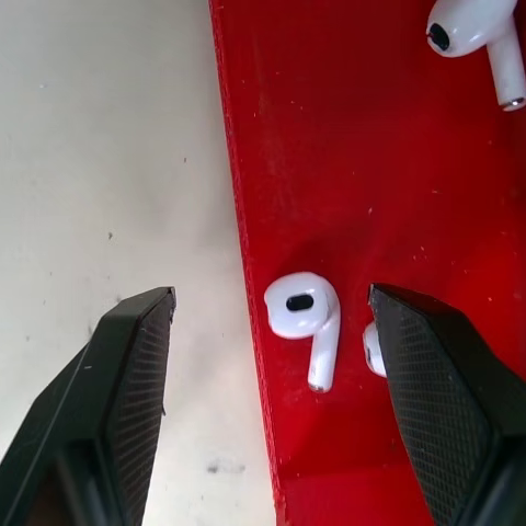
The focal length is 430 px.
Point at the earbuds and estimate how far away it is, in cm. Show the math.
Position in the image: (300, 308)
Edge pixels: (282, 338), (339, 325)
Size in pixels = √((339 − 282)² + (338 − 325)²) = 58 px
Actual size ≈ 1.6 cm
Distance from the camera = focal length × actual size / size in pixels = 430 × 1.6 / 58 = 11.9 cm
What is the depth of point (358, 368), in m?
0.122
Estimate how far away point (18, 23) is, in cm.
12.0
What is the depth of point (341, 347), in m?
0.122
